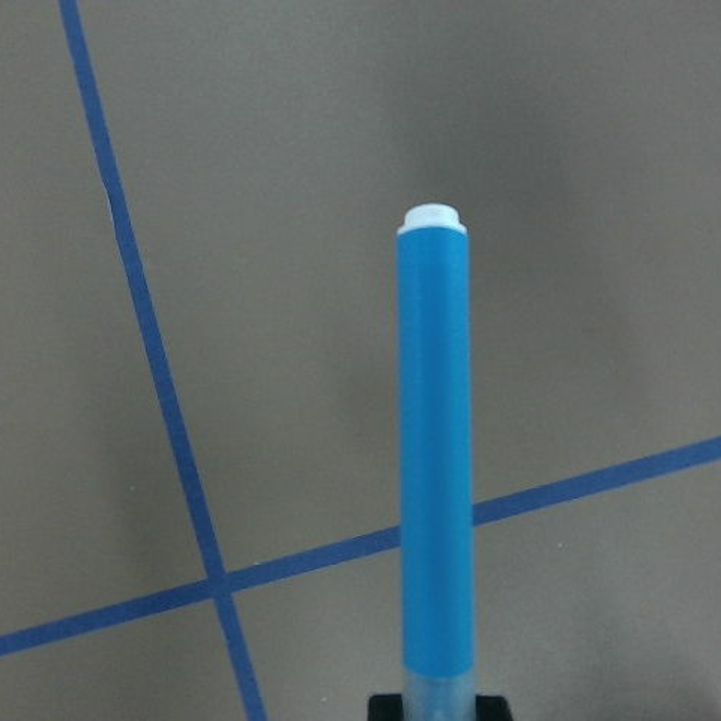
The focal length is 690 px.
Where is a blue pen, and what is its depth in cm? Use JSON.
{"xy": [431, 239], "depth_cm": 13.7}
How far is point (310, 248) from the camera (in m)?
0.356
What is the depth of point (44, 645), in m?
0.363
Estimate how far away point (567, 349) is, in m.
0.335
